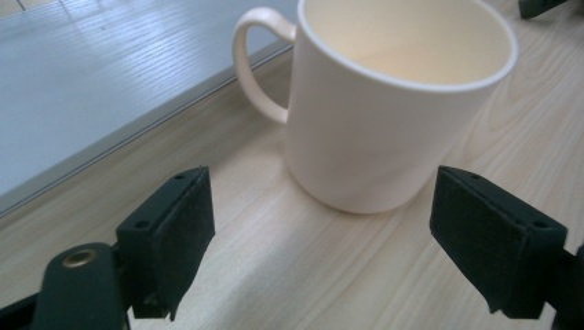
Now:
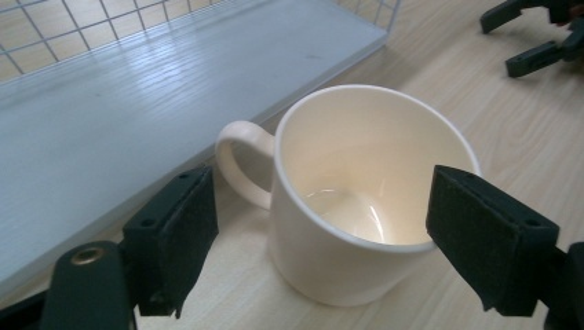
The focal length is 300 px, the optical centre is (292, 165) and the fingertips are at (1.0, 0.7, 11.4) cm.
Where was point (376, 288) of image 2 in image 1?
[402, 187]
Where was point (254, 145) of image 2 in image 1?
[273, 27]
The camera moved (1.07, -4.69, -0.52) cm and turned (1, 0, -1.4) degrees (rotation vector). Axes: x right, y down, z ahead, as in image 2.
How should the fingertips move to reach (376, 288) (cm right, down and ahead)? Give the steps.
In image 1: (402, 187)
Lens distortion: small
Corrected for the turn = (402, 187) rotated by (-1, 0, 1.4) degrees = (402, 195)
Shift in y = 195 - 288 = -93 px
Pixels from centre = 195 - 165 = 30 px
Depth = (focal length * move down - pixels from centre * move ahead) / shift = (300 * (-4.69) - 30 * (-0.52)) / (-93) = (-1407 - (-15.6)) / (-93) = -1391.4 / (-93) = 15.0 cm
Right of the camera = (x - centre x) * depth / focal length = (376 - 292) * 15.0 / 300 = 4.2 cm
Down from the camera = (y - centre y) * depth / focal length = (288 - 165) * 15.0 / 300 = 6.2 cm
From the fingertips = (right, down, depth) - fingertips = (4.2, 6.2, 15.0) - (1.0, 0.7, 11.4) = (3.2, 5.5, 3.6) cm
Between the fingers? no
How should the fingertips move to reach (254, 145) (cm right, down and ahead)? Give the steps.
In image 1: (273, 27)
Lens distortion: small
Corrected for the turn = (273, 27) rotated by (-1, 0, 1.4) degrees = (276, 33)
Shift in y = 33 - 145 = -112 px
Pixels from centre = 33 - 165 = -132 px
Depth = (focal length * move down - pixels from centre * move ahead) / shift = (300 * (-4.69) - (-132) * (-0.52)) / (-112) = (-1407 - 68.64) / (-112) = -1475.64 / (-112) = 13.2 cm
Right of the camera = (x - centre x) * depth / focal length = (254 - 292) * 13.2 / 300 = -1.7 cm
Down from the camera = (y - centre y) * depth / focal length = (145 - 165) * 13.2 / 300 = -0.9 cm
From the fingertips = (right, down, depth) - fingertips = (-1.7, -0.9, 13.2) - (1.0, 0.7, 11.4) = (-2.7, -1.6, 1.8) cm
Between the fingers? no
